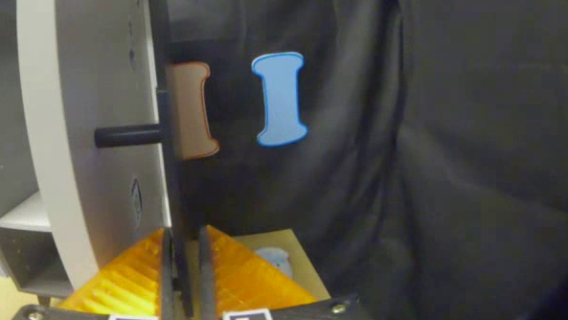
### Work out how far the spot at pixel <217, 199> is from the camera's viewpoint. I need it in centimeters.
88 centimeters

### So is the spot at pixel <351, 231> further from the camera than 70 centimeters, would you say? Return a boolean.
True

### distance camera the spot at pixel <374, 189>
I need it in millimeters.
1015 millimeters

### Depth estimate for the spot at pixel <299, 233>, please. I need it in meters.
1.00 meters

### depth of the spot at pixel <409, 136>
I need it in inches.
36 inches

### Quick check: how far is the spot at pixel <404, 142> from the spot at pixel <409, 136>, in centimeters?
3 centimeters

